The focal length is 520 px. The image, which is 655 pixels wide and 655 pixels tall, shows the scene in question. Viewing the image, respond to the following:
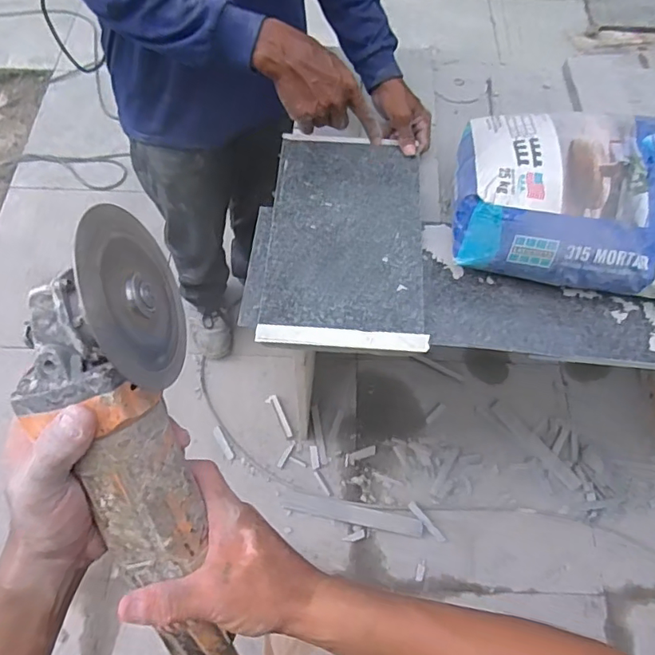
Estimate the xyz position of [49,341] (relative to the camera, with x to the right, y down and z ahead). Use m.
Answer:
(-0.151, 0.007, 0.281)

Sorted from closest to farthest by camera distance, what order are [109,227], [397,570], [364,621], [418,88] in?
1. [109,227]
2. [364,621]
3. [418,88]
4. [397,570]

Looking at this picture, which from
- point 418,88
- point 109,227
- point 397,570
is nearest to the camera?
point 109,227

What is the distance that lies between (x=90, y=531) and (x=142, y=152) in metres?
0.715

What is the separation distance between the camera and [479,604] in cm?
122.5

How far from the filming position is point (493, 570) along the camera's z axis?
1.260 m

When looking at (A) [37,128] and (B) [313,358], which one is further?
(A) [37,128]

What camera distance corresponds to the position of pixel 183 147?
82.9 centimetres

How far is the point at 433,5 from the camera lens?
2.050 m

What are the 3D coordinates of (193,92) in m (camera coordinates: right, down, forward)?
(-0.197, -0.344, 0.756)

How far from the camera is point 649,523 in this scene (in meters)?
1.306

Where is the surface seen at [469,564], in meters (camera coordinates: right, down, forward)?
(0.342, 0.570, 1.266)

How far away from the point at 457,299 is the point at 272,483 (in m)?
0.823

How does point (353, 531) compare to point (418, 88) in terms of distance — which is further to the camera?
point (353, 531)

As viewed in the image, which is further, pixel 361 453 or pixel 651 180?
pixel 361 453

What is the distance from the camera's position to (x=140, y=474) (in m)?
0.309

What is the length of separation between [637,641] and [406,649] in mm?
1213

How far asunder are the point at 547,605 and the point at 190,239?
115.5 centimetres

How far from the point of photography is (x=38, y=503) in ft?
0.929

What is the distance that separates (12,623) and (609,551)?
1368 mm

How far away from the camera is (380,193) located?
2.521 feet

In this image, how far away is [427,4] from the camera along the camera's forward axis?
6.714 ft

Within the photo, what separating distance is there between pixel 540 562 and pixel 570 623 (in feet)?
0.440
